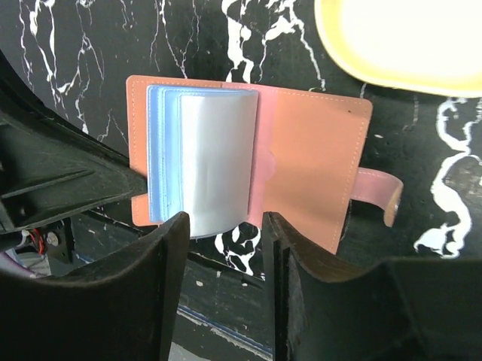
To push the cream oval tray near <419, 45> off the nearer of the photo's left and right edges, which side of it do I poke, left or right?
A) left
B) right
A
If you guide a person facing the camera toward the cream oval tray near <419, 45> by clock directions, with 12 straight ahead, is it closer to 9 o'clock or 3 o'clock?
A) 9 o'clock
B) 3 o'clock
A
